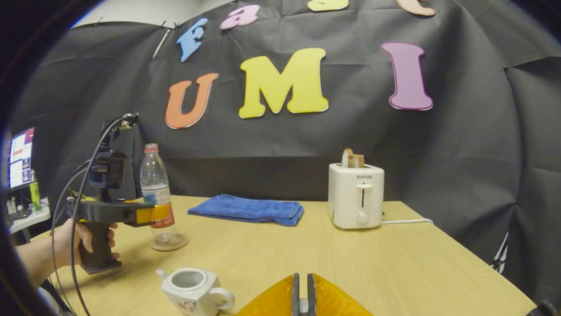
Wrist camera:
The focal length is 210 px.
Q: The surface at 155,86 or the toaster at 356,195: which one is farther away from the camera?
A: The surface at 155,86
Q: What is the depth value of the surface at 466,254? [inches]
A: 8.9 in
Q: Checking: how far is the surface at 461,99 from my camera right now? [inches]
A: 18.3 in
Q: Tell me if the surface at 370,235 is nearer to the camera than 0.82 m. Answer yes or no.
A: Yes
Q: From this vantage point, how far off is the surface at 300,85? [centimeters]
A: 72.6 cm
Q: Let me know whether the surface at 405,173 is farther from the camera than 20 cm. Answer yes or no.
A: Yes
